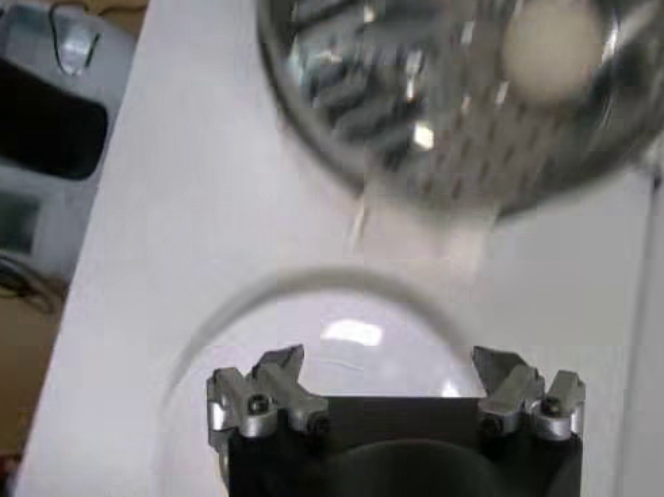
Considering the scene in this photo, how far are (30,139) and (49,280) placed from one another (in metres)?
0.30

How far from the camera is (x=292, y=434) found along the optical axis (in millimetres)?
148

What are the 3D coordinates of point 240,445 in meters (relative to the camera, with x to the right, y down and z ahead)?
(-0.028, 0.061, 0.141)

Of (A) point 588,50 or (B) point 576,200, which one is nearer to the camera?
(A) point 588,50

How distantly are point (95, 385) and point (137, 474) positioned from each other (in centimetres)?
9.2

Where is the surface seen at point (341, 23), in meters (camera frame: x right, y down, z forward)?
(0.008, -0.165, 0.330)

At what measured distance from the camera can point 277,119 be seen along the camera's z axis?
470mm

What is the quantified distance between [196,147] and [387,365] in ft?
0.95

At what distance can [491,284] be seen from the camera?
47.2 centimetres

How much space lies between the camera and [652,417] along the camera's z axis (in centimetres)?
46.2

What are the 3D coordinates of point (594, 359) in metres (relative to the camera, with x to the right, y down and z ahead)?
(0.294, 0.125, 0.476)

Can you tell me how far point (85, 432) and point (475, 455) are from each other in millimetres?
415

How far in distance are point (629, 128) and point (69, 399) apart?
1.677 feet

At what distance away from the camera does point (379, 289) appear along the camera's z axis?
18.14 inches

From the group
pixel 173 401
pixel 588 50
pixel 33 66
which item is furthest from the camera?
pixel 33 66

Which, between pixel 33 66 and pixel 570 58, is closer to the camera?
pixel 570 58

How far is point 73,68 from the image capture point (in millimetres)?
1013

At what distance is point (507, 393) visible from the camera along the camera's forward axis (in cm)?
15.9

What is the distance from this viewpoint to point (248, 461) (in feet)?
0.44

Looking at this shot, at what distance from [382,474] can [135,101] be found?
45.0 centimetres

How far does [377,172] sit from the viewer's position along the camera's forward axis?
0.32m

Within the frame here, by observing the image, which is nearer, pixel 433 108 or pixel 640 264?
pixel 433 108

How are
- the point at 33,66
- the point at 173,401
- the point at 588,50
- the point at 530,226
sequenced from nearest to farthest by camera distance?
the point at 588,50
the point at 173,401
the point at 530,226
the point at 33,66
